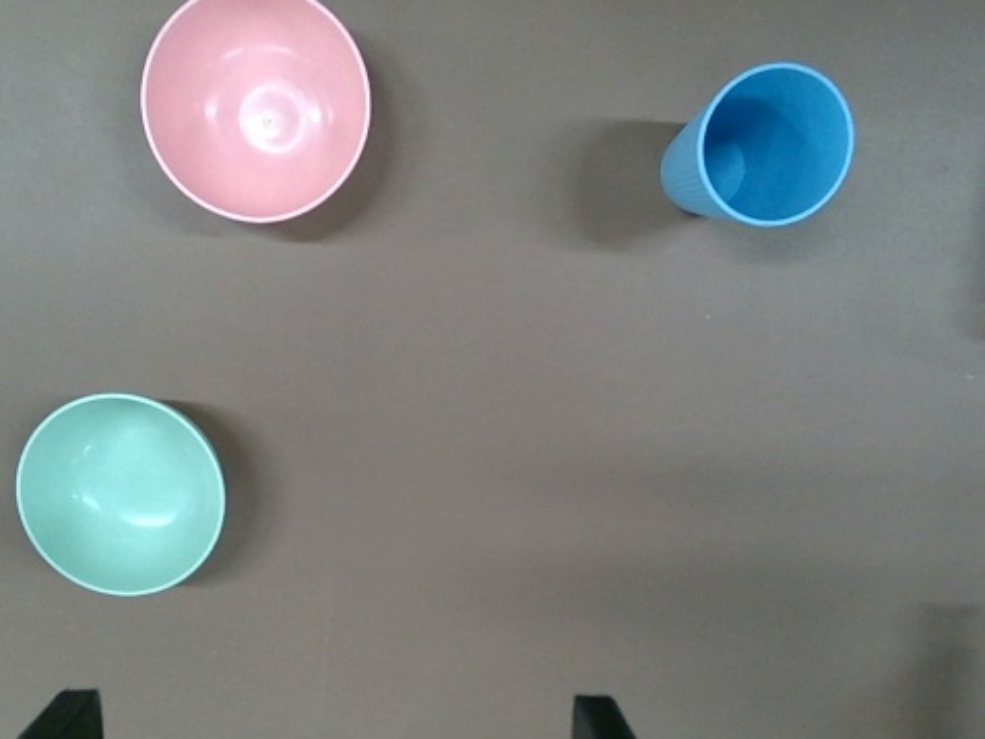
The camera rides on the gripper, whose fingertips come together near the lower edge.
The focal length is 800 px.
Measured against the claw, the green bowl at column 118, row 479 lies left.
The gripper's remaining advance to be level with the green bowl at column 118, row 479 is 40 cm.
